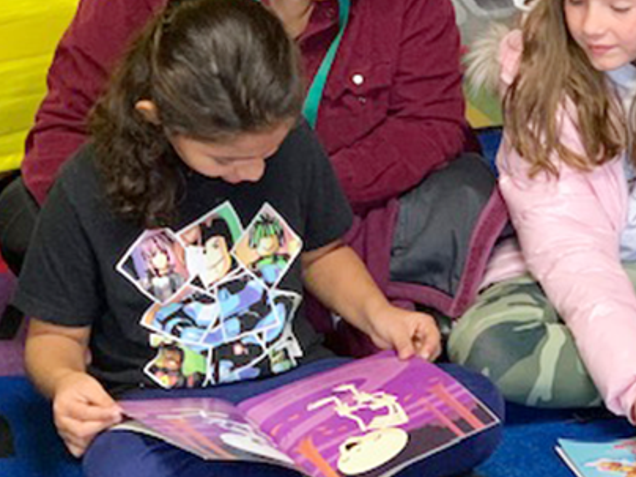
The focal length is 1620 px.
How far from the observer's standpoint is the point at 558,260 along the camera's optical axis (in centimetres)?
177

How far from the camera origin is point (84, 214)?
1.51 meters

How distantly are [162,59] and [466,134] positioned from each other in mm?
659

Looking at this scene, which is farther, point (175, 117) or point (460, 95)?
point (460, 95)

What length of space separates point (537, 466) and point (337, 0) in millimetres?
568

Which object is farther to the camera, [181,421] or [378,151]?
[378,151]

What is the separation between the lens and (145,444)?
4.79ft

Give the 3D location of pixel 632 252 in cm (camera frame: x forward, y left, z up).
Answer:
(188, -37, -2)

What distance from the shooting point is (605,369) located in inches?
65.0

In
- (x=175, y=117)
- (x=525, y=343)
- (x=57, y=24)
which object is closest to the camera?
(x=175, y=117)

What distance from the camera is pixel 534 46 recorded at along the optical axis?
70.9 inches

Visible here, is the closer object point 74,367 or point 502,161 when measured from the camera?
point 74,367

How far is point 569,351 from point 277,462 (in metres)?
0.47

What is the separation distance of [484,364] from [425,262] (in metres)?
0.18

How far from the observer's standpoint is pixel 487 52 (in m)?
1.88

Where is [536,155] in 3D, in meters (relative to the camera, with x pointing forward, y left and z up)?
(1.79, -0.24, 0.09)

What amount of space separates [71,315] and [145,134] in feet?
0.63

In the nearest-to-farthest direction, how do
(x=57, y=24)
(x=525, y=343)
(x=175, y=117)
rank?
(x=175, y=117) → (x=525, y=343) → (x=57, y=24)

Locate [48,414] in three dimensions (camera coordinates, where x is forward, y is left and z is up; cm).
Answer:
(185, 30, -20)

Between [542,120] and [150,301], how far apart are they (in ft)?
1.68

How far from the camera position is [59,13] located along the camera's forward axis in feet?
7.07

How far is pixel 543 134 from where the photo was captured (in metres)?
1.79

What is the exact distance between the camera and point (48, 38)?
2.16 meters
